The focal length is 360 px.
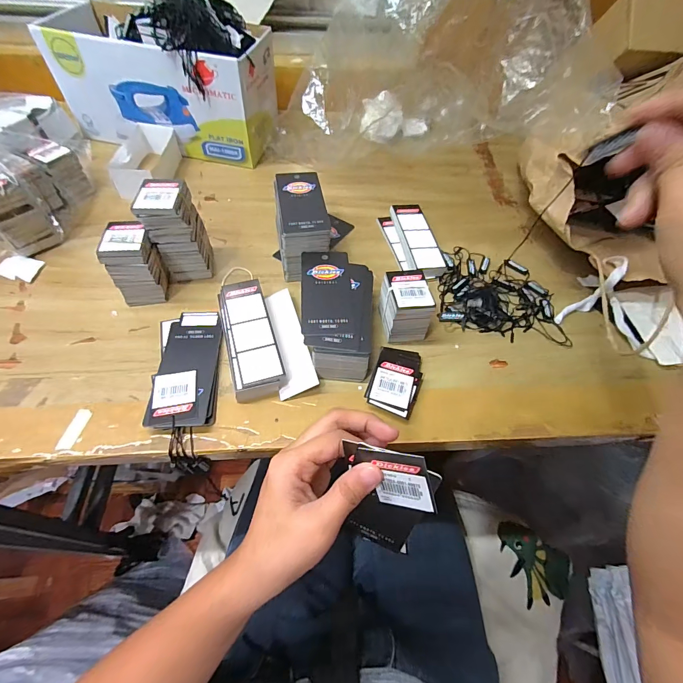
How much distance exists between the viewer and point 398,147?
576 millimetres

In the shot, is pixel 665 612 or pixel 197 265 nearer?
pixel 665 612

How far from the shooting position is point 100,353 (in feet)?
1.116

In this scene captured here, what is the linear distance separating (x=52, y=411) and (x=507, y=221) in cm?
55.8

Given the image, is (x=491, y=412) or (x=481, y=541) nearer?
(x=491, y=412)

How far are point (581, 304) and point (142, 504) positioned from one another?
116.5 cm

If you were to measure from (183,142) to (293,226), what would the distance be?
29.2 centimetres

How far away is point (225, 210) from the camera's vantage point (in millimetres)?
473

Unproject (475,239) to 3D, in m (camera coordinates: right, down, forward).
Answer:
(0.176, -0.134, 0.465)

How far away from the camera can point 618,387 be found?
341 mm

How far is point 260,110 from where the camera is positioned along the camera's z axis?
50.9cm

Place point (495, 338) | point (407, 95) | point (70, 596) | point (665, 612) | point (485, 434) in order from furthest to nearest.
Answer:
point (70, 596) → point (407, 95) → point (495, 338) → point (485, 434) → point (665, 612)

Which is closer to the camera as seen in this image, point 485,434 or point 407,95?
point 485,434

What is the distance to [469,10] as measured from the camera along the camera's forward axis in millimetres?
273

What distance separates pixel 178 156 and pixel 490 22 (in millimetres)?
433

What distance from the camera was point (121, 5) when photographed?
0.516 meters

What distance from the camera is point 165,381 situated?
0.314m

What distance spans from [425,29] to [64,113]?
51.7 cm

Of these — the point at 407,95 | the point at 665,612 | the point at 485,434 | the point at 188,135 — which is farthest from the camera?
the point at 407,95

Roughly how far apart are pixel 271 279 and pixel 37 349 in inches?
9.28

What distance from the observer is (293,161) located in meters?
0.547

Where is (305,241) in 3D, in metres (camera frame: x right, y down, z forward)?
(-0.038, -0.104, 0.371)

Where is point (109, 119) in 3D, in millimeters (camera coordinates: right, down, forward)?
(-333, -318, 510)
